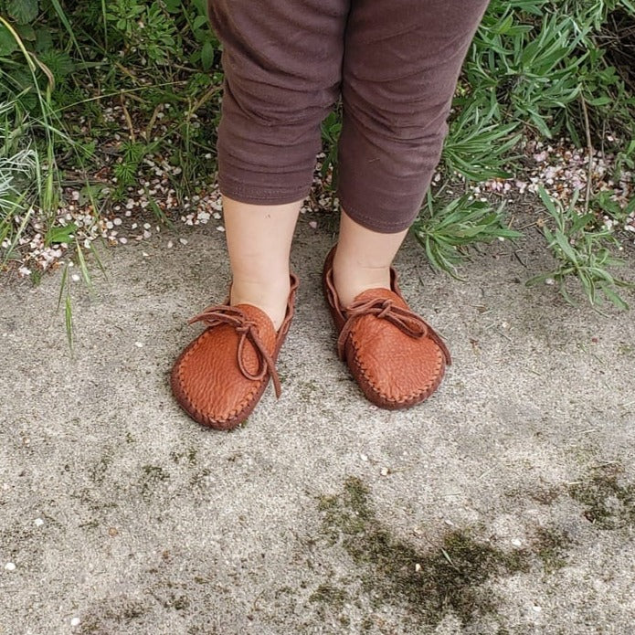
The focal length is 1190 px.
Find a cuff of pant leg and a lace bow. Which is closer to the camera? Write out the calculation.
Cuff of pant leg: pixel (261, 194), depth ≈ 88.3 cm
Lace bow: pixel (390, 316), depth ≈ 97.1 cm
Comparison: 88.3 < 97.1
Closer: cuff of pant leg
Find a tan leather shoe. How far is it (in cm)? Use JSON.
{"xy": [386, 344], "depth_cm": 96.2}
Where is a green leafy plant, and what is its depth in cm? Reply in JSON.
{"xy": [458, 230], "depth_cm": 103.3}
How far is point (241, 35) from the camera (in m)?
0.79
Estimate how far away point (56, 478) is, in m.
0.90
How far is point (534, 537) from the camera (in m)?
0.90
